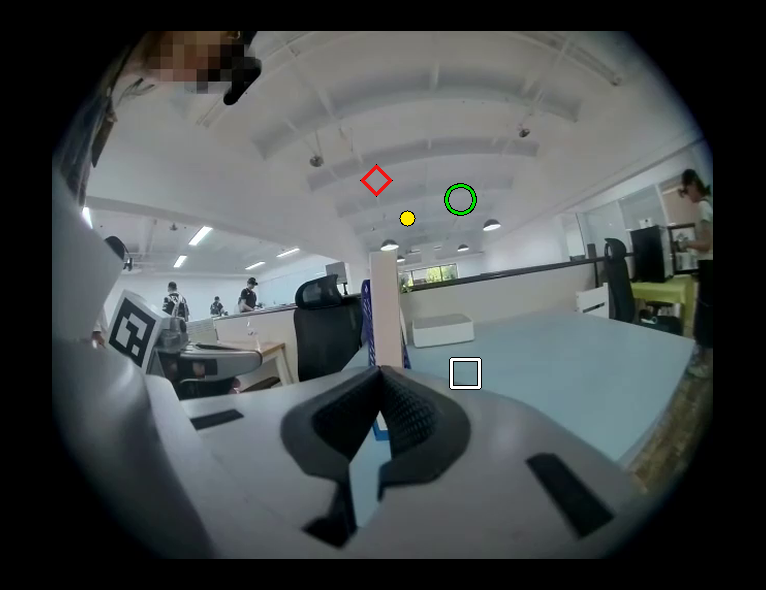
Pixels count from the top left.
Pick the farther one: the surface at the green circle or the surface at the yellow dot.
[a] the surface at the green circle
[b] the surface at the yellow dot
[b]
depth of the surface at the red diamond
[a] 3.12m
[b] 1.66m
[a]
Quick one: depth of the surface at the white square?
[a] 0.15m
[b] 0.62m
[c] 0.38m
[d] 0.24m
[c]
